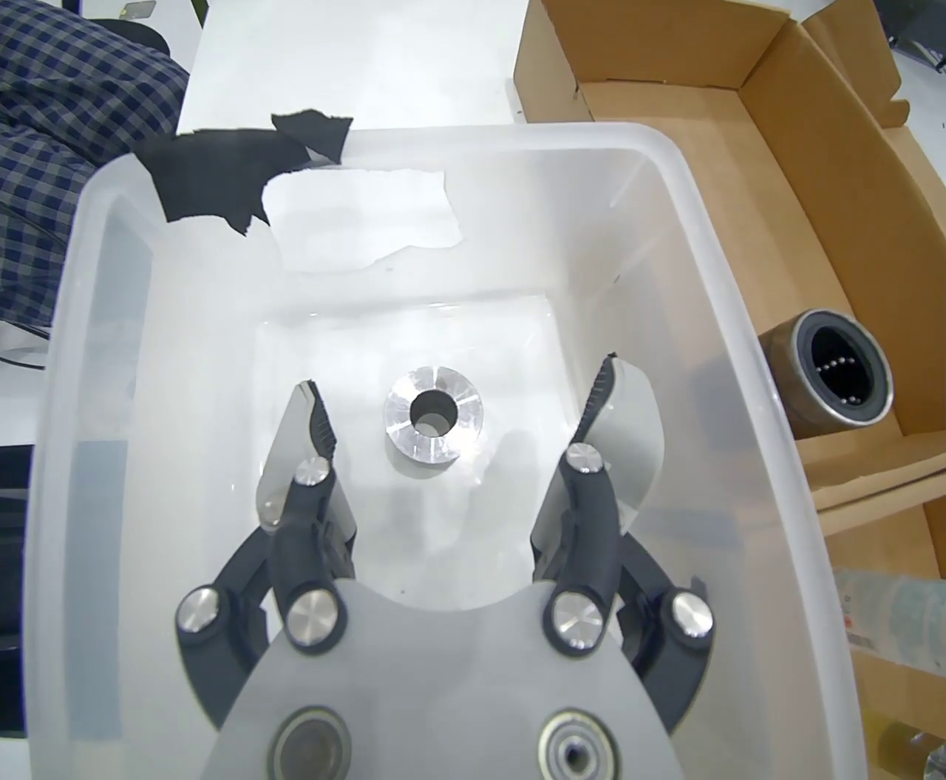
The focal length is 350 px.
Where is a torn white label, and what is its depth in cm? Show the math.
Location: (361, 221)
Edges: (273, 233), (445, 191)
Apparent span = √((445 − 273)² + (233 − 191)²) = 177 px
Real span ≈ 6.9 cm
Depth = focal length × real span ÷ apparent span = 350 × 6.9 ÷ 177 = 13.6 cm
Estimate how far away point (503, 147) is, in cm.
11.7
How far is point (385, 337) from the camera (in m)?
0.194
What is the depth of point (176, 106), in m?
0.349
